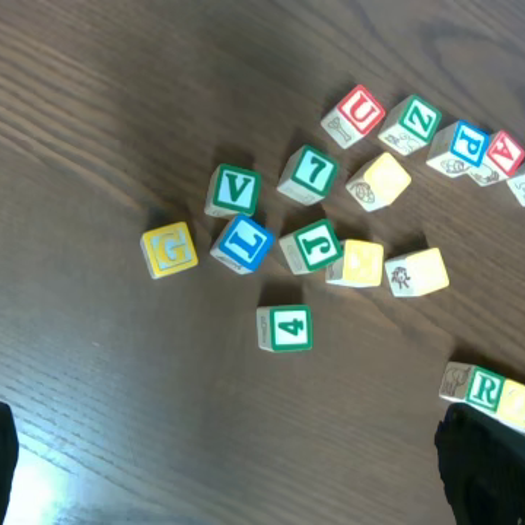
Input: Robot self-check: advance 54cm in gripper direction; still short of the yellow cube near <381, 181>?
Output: No.
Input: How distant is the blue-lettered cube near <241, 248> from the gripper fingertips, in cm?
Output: 23.1cm.
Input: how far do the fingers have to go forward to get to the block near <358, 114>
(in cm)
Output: 29.4cm.
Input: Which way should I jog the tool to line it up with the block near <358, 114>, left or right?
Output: Right.
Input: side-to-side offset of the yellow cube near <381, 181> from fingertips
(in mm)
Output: Right 117mm.
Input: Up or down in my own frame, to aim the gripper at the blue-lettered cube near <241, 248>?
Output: Down.
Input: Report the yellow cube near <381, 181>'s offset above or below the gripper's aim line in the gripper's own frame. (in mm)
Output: Down 28mm.
